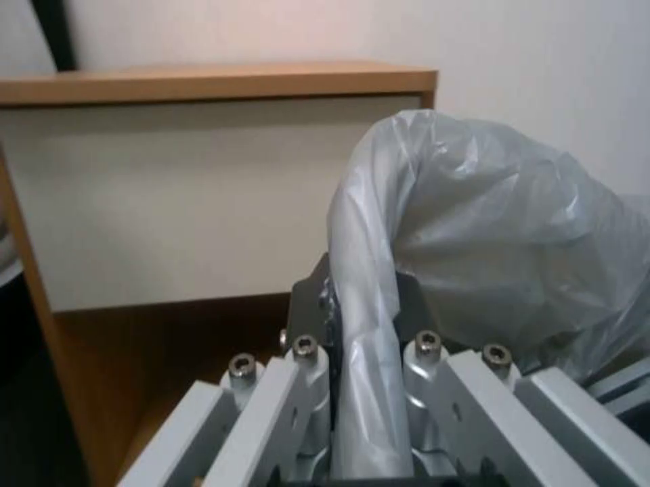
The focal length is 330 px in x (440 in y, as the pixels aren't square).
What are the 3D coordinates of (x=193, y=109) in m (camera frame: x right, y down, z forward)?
(-0.116, -0.092, 0.288)

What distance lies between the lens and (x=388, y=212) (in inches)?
4.99

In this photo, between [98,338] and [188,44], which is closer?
[98,338]

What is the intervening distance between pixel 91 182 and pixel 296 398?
0.308 metres

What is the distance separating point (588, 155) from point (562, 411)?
79.9 centimetres

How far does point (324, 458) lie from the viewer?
0.100m

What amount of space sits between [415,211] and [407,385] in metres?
0.065

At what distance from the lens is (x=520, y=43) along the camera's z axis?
0.585 m

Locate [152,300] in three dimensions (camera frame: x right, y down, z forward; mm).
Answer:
(-181, 42, 343)

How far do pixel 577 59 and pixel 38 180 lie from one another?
827mm

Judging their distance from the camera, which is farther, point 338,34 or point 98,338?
point 338,34

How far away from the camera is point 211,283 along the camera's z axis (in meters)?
0.343

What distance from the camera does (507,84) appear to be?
61.0 cm

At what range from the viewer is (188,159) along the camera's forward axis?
30.2cm

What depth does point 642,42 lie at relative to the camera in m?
0.604

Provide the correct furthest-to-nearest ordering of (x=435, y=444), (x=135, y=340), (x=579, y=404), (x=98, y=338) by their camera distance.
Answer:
(x=135, y=340) > (x=98, y=338) > (x=435, y=444) > (x=579, y=404)

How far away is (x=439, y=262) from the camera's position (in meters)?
0.159

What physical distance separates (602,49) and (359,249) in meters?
0.755

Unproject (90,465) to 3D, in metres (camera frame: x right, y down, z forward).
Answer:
(-0.283, 0.198, 0.393)

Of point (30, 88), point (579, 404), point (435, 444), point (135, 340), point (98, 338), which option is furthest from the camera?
point (135, 340)

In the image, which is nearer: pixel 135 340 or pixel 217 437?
pixel 217 437

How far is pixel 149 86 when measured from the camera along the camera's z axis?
268 mm

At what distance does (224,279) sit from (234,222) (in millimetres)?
50
